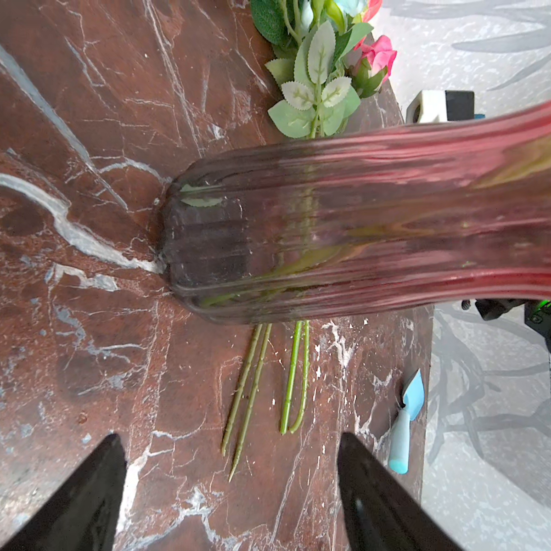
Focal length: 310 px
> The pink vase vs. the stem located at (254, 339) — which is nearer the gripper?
the pink vase
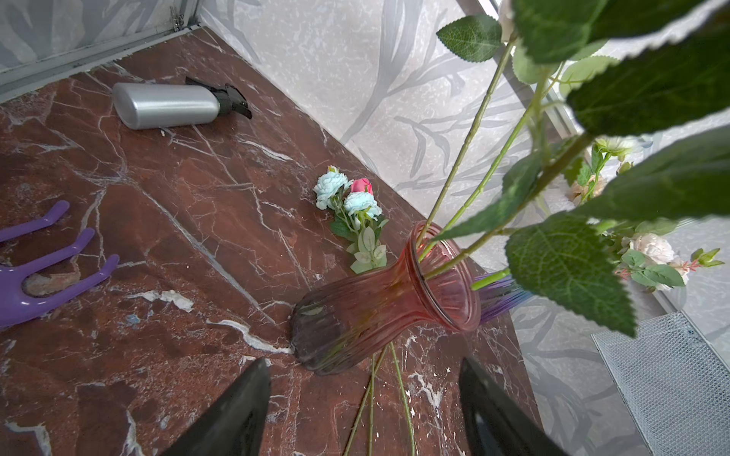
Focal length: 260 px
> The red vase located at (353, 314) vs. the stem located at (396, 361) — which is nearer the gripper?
the red vase
